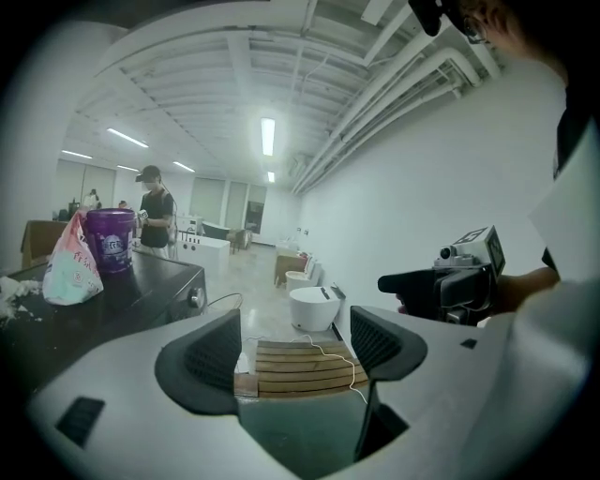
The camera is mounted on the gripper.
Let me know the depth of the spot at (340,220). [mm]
2124

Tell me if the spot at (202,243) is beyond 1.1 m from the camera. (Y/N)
Y

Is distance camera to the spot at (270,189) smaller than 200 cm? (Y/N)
N

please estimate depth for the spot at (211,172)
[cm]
412.9

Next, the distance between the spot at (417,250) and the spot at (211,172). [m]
5.550

